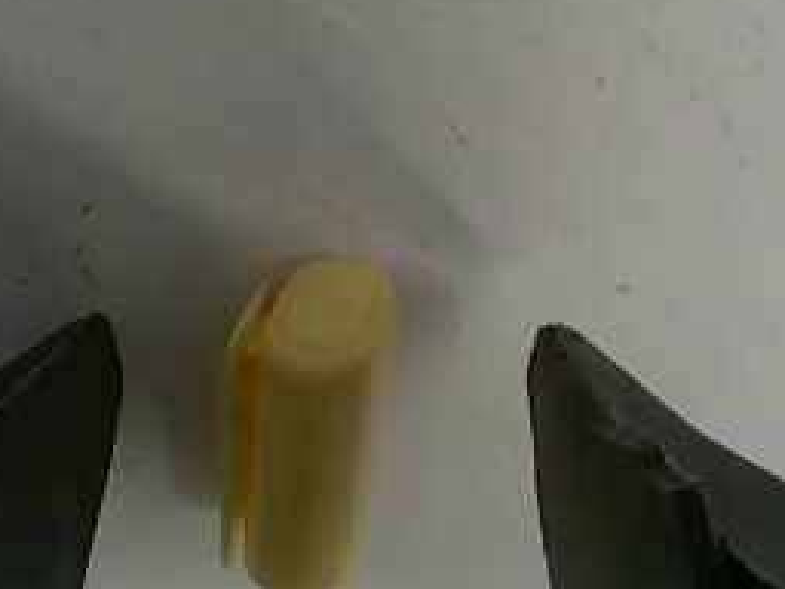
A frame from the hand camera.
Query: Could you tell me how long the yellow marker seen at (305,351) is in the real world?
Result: 0.044 m.
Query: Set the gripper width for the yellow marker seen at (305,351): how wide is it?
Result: 0.018 m.
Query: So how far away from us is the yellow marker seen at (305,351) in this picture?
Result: 0.138 m.
